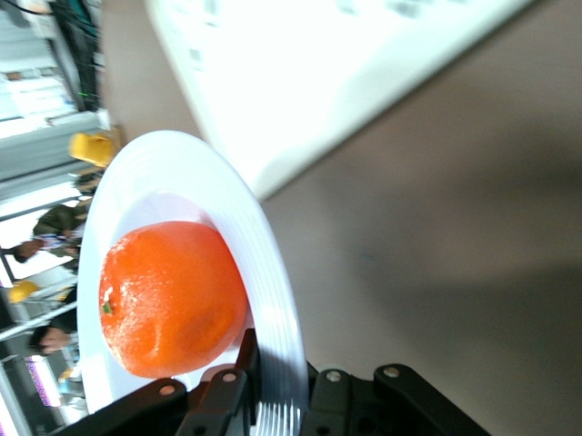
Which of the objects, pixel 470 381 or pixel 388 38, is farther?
pixel 470 381

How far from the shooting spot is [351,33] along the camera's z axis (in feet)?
0.633

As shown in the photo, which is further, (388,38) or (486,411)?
(486,411)

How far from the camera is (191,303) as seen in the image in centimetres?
15.0

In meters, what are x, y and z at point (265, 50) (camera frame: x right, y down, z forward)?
(-0.020, -0.126, 0.262)

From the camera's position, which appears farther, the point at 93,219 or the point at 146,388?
the point at 93,219

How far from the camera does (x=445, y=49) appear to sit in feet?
0.510

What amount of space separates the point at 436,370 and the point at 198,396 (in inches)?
7.22

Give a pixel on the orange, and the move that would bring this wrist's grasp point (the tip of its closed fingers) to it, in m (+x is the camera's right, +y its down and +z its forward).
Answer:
(168,300), offset (-0.042, -0.025, -0.014)

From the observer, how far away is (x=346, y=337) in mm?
322

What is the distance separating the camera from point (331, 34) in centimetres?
20.5

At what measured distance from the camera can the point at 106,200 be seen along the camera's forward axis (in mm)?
223

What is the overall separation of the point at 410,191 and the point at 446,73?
66mm

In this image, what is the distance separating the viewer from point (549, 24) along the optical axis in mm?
125

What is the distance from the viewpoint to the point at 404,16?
0.544 ft

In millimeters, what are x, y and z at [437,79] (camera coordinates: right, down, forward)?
(69, -67, 167)

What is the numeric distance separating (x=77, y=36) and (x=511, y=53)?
0.946 meters

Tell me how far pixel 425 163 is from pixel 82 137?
3.016 feet
